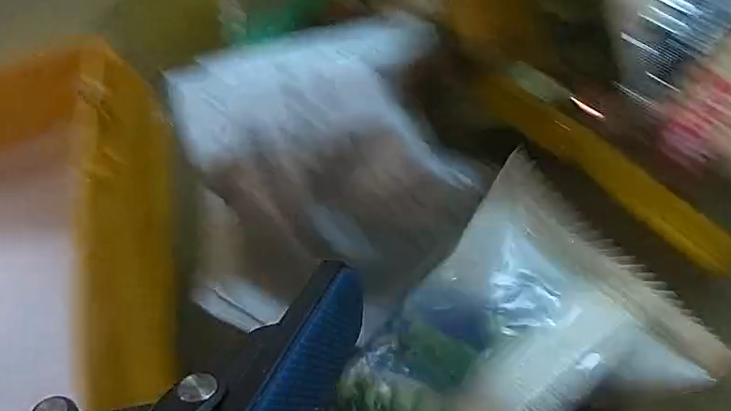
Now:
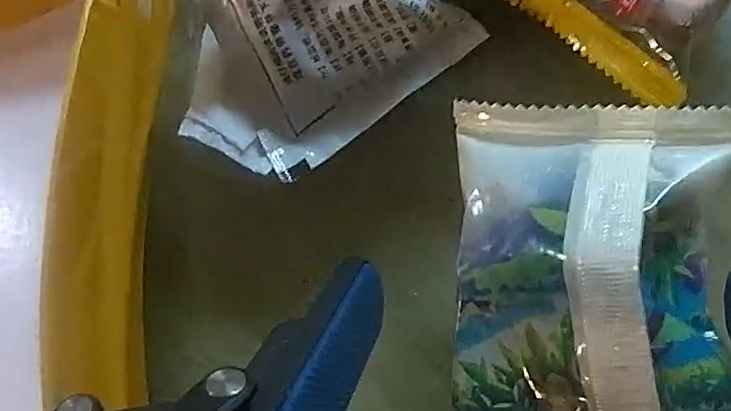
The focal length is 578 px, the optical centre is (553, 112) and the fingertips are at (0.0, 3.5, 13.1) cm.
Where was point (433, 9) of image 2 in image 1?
[474, 181]
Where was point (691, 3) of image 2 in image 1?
out of view
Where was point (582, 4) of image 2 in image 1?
[626, 155]
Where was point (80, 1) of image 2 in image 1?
[63, 137]
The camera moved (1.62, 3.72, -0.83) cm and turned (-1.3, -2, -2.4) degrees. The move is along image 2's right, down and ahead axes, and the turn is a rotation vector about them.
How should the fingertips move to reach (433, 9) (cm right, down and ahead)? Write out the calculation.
Same point in image 1: (474, 181)
Lens distortion: small
Corrected for the turn = (474, 181) rotated by (1.3, 2, 2.4) degrees = (492, 165)
Parallax in y = 165 - 9 = 156 px
Pixels from centre = 165 - 112 = 53 px
Depth = (focal length * move down - pixels from centre * move ahead) / parallax = (578 * 3.72 - 53 * (-0.83)) / 156 = (2150.16 - (-43.99)) / 156 = 2194.15 / 156 = 14.1 cm
Right of the camera = (x - centre x) * depth / focal length = (433 - 553) * 14.1 / 578 = -2.9 cm
Down from the camera = (y - centre y) * depth / focal length = (9 - 112) * 14.1 / 578 = -2.5 cm
Offset = (right, down, depth) - fingertips = (-2.9, -2.5, 14.1) - (0.0, 3.5, 13.1) = (-2.9, -6.0, 1.0) cm
Is that point where the fingertips would close? no
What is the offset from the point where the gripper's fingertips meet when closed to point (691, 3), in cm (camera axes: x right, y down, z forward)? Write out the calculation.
Same point in image 1: out of view, so can't triangulate
Depth by eye: about 14.1 cm
Right of the camera: about 3.5 cm
Down from the camera: about -2.8 cm
Offset = (right, down, depth) - fingertips = (3.5, -2.8, 14.1) - (0.0, 3.5, 13.1) = (3.5, -6.3, 1.0) cm
Is that point where the fingertips would close? no
